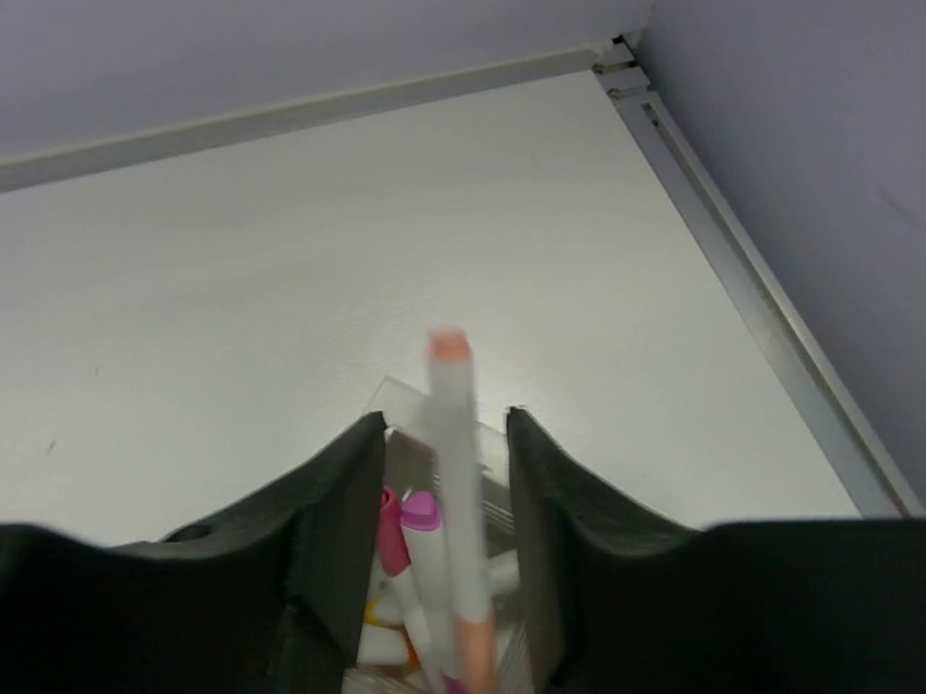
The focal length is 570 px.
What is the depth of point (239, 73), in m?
0.40
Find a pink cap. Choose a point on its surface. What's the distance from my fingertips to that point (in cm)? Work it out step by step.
Where the fingertips would meet: at (445, 425), depth ≈ 14.9 cm
Pink cap: at (420, 509), depth ≈ 17.8 cm
Forward = object depth − fingertip depth = 17.8 − 14.9 = 2.9 cm
Right of the fingertips ≈ -0.9 cm
Down from the fingertips ≈ 3.0 cm
Distance = √(forward² + right² + down²) = √(2.9² + (-0.9)² + 3.0²) = 4.3 cm
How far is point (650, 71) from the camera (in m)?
0.48
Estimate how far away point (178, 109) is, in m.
0.41
